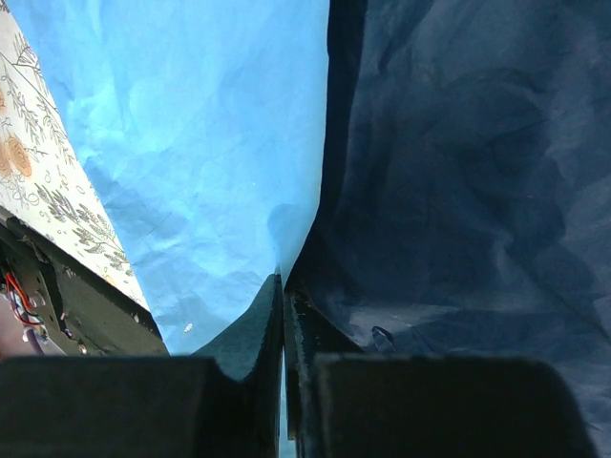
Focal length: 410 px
Question: What distance separates the spot at column 605, row 416 from the camera?
(a) 43.9 centimetres
(b) 91.5 centimetres
(c) 10.1 centimetres
(d) 21.0 centimetres
Answer: c

Question: Can you estimate how far the spot at column 605, row 416 is from the spot at column 158, row 199?
(a) 75.0 centimetres
(b) 163.8 centimetres
(c) 34.3 centimetres
(d) 15.7 centimetres
Answer: d

Question: Please tell me the depth of the spot at column 158, row 199 as seen from the camera.
(a) 26.1 centimetres
(b) 41.5 centimetres
(c) 10.4 centimetres
(d) 16.5 centimetres
Answer: d

Question: Tell me how far into the scene the spot at column 113, row 145 sits, measured from the camera.
(a) 5.5 centimetres
(b) 16.8 centimetres
(c) 29.4 centimetres
(d) 9.6 centimetres
Answer: b

Question: Depth estimate for the spot at column 518, row 176, please.
(a) 18.9 centimetres
(b) 9.2 centimetres
(c) 38.8 centimetres
(d) 79.8 centimetres
Answer: b

Question: From the camera, how far is the spot at column 567, row 228?
(a) 18.9 centimetres
(b) 4.3 centimetres
(c) 2.0 centimetres
(d) 9.0 centimetres
Answer: d

